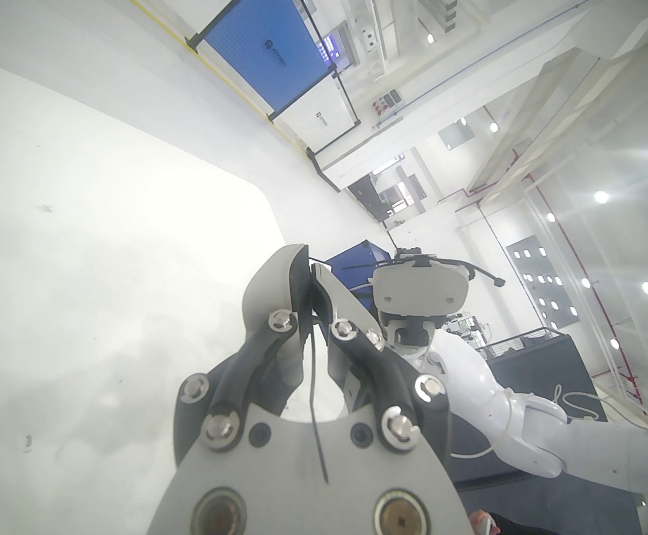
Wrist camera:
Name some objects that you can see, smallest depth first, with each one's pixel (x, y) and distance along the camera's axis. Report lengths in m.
blue partition panel: [366, 252]; 0.875 m
blue partition panel: [269, 43]; 2.555 m
white partition panel: [323, 114]; 3.802 m

